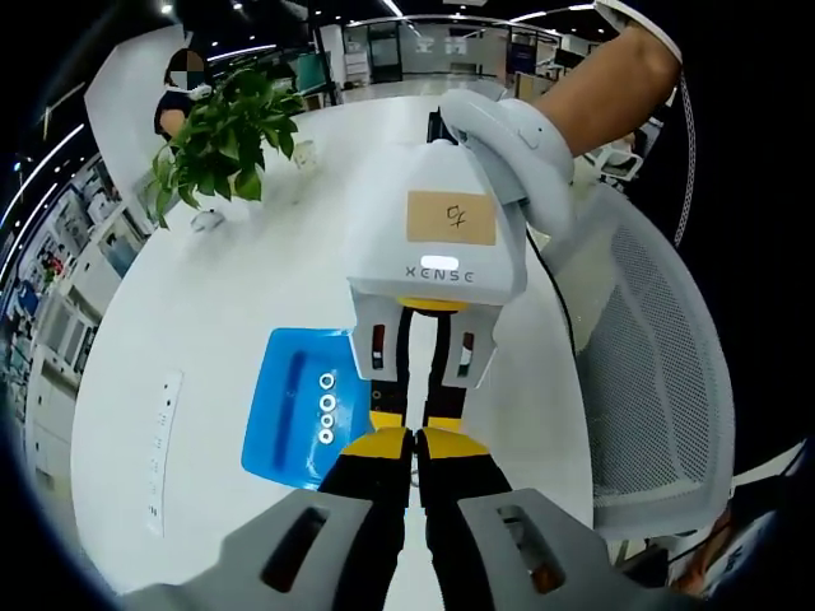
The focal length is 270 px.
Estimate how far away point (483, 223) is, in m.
0.074
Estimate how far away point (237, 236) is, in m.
0.493
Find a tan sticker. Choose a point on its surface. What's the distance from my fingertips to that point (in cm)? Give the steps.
Where the fingertips would meet: pixel (420, 432), depth: about 11.6 cm
Tan sticker: pixel (439, 217), depth: about 7.4 cm
Ahead = object depth - fingertip depth = 7.4 - 11.6 = -4.2 cm
Right of the fingertips: about 0.4 cm
Down from the fingertips: about -8.4 cm
Straight-line distance = sqrt(ahead^2 + right^2 + down^2) = sqrt((-4.2)^2 + 0.4^2 + (-8.4)^2) = 9.4 cm
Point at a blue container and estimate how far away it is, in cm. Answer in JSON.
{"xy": [284, 451], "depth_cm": 24.7}
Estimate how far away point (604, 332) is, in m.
0.308
